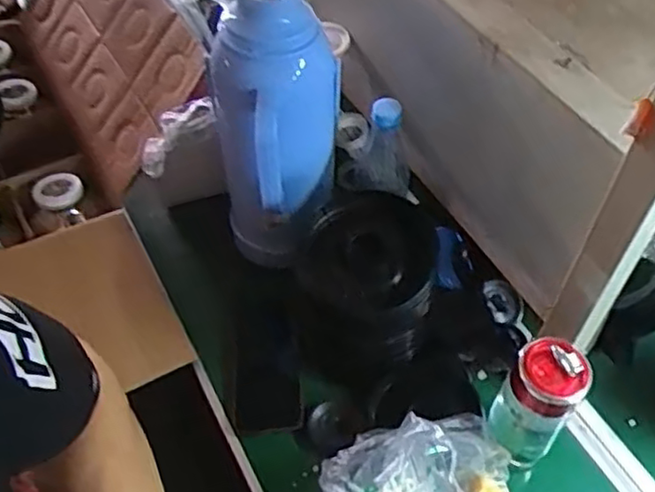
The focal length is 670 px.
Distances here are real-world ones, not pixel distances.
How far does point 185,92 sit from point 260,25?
0.181 metres

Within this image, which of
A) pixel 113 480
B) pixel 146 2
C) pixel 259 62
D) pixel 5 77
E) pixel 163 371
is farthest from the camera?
pixel 5 77

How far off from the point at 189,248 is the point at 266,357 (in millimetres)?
183

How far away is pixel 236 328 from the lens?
793 mm

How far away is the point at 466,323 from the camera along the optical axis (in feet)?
2.561

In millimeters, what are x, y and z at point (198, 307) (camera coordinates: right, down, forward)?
(-153, 74, 811)

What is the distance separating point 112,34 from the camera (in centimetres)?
93.1

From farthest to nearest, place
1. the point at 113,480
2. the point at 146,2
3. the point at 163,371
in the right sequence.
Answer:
the point at 146,2
the point at 163,371
the point at 113,480

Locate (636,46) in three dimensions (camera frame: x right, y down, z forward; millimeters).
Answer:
(302, -195, 637)

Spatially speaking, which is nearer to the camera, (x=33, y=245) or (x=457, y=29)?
(x=33, y=245)

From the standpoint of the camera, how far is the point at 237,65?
67.7 centimetres

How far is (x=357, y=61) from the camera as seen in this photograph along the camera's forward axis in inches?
36.90

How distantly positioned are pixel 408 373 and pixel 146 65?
49.9 cm

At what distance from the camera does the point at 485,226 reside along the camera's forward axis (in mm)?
808

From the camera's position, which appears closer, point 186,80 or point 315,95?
point 315,95

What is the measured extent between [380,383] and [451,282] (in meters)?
0.182

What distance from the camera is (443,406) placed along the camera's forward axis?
70.9cm

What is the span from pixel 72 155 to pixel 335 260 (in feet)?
1.355

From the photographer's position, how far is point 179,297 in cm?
81.8

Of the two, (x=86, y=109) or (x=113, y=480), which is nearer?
(x=113, y=480)

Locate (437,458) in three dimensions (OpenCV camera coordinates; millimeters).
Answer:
(99, 191, 596)

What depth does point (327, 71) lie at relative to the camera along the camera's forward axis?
0.697m

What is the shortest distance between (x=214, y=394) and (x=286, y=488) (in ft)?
0.443
